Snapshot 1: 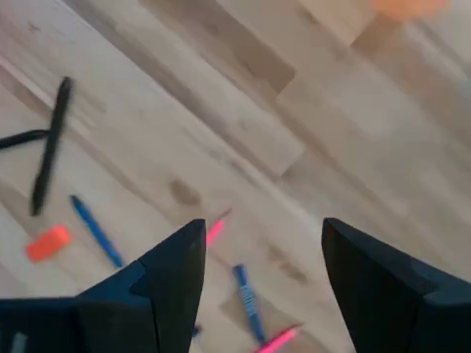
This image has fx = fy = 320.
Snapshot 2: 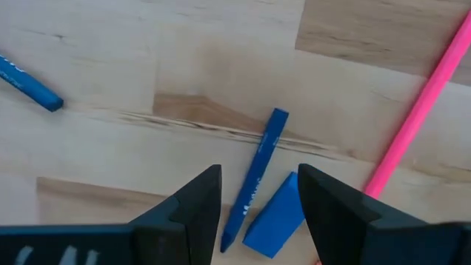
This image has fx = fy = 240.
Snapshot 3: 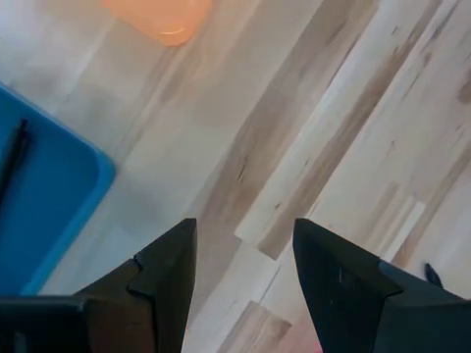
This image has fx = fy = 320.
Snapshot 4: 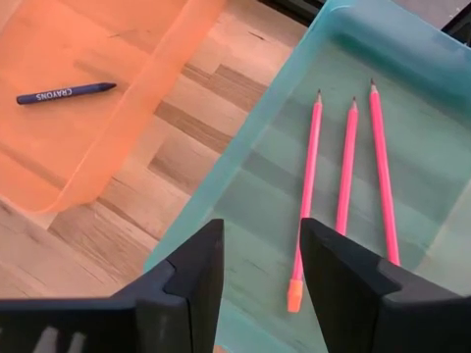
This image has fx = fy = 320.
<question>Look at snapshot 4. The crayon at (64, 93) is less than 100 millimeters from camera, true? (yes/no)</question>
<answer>No.</answer>
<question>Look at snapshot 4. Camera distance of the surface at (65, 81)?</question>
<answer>291 millimeters.</answer>
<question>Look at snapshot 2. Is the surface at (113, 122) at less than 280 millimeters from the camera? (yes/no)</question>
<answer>Yes.</answer>
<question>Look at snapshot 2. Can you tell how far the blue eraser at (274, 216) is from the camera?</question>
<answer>133 millimeters.</answer>
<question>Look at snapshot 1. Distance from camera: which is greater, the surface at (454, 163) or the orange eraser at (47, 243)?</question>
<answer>The orange eraser at (47, 243).</answer>
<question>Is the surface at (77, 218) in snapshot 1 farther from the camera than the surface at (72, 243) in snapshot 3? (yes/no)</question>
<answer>Yes.</answer>
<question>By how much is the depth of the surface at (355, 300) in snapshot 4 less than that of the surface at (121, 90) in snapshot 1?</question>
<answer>231 millimeters.</answer>
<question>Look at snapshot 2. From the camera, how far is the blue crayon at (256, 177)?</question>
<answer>127 millimeters.</answer>
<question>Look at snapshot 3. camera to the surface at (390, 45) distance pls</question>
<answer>282 millimeters.</answer>
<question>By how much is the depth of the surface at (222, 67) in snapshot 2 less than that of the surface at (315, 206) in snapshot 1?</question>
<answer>175 millimeters.</answer>
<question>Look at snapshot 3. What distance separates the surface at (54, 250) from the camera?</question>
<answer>258 millimeters.</answer>
